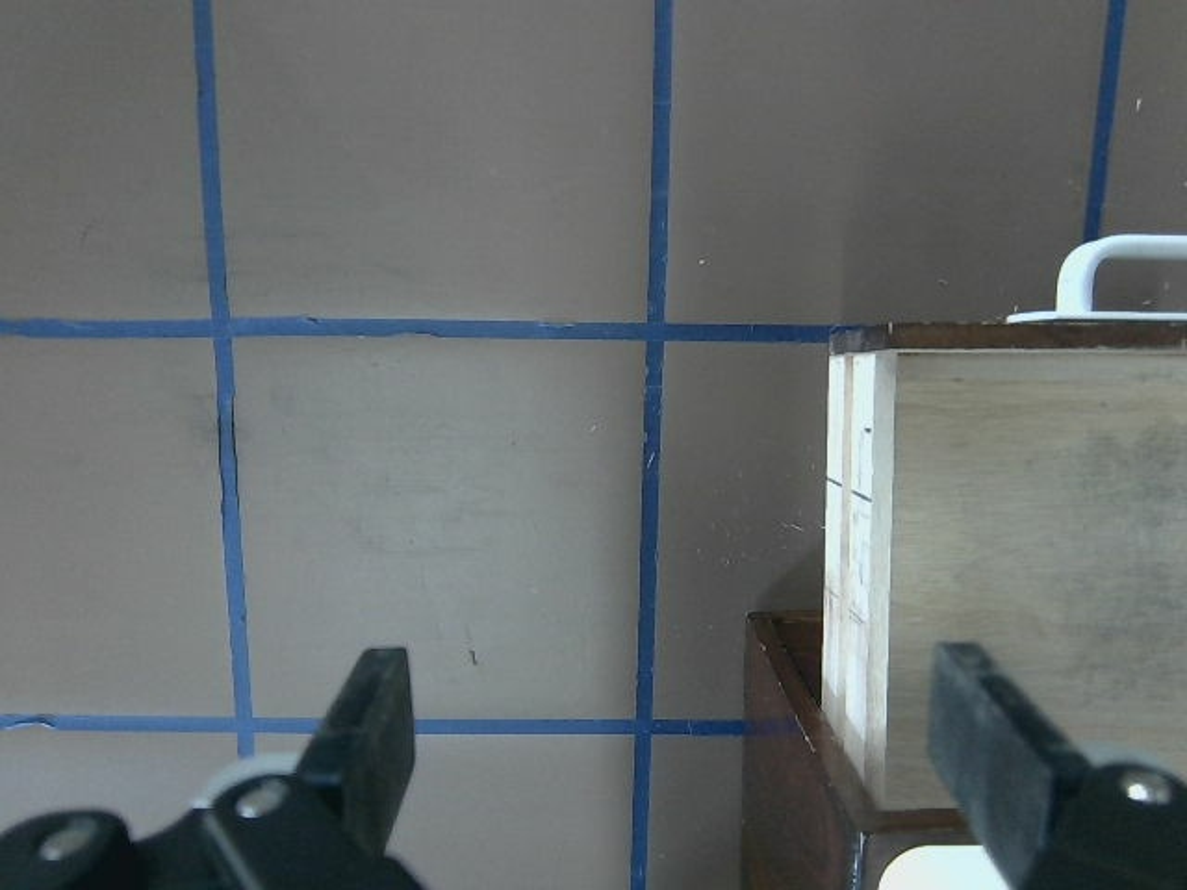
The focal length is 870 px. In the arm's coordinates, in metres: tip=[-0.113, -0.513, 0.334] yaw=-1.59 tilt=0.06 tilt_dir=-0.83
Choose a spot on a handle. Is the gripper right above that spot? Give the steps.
Handle: pixel (1078, 273)
Where the gripper would land: (619, 413)
Gap right in the picture ≈ 0.177 m
Gap up in the picture ≈ 0.071 m
Picture right, in the arm's axes = (cos(yaw), sin(yaw)) = (cos(-1.59), sin(-1.59)) = (-0.019, -1.000)
Picture up, in the arm's axes = (-sin(yaw), cos(yaw)) = (1.000, -0.019)
Move = gap right × picture right + gap up × picture up = 0.177 × (-0.019, -1.000) + 0.071 × (1.000, -0.019) = (0.068, -0.178) m
New position = tip + move = (-0.113, -0.513) + (0.068, -0.178) = (-0.045, -0.691) m
Length of the move = √(0.068² + (-0.178)²) = 0.191 m
Lined up (within 0.02 m)? 0.191 ≥ 0.02, so no
